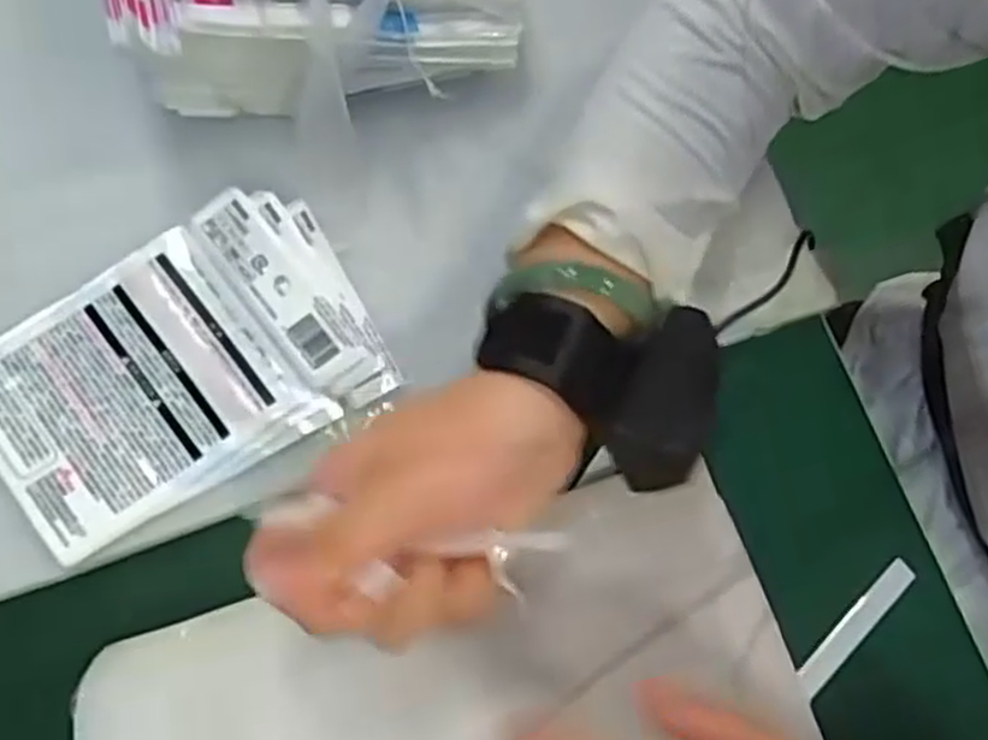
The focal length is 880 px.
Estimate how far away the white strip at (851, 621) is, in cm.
37.6
